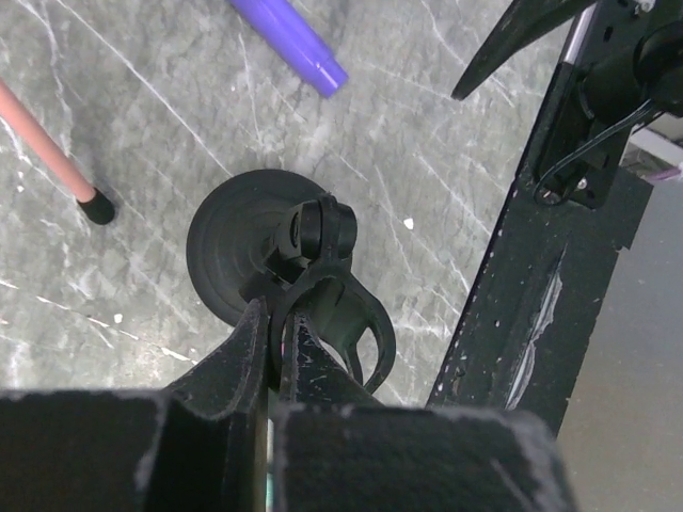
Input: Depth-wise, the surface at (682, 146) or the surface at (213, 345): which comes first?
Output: the surface at (213, 345)
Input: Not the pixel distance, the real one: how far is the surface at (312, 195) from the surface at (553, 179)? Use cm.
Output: 21.9 cm
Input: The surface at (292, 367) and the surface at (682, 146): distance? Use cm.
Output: 50.8 cm
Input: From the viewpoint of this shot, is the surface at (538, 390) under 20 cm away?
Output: no
